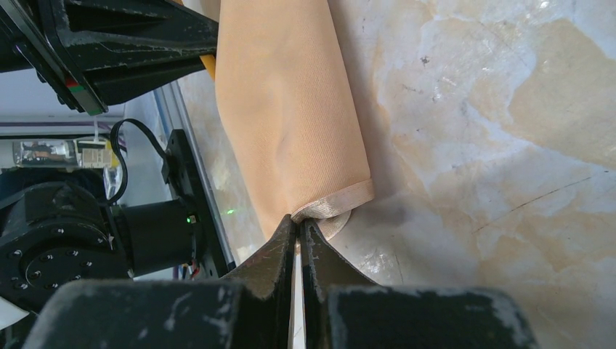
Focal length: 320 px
[request] Along the tool's pointing axis, how far past the tip is the cloth at pixel (283, 90)? (Unit: centimeters)
[reply] around 3.8 centimeters
[request] Please report the left/right offset of the cloth at pixel (283, 90) from the gripper. (Unit: centimeters)
[reply] left: 0.7 centimeters
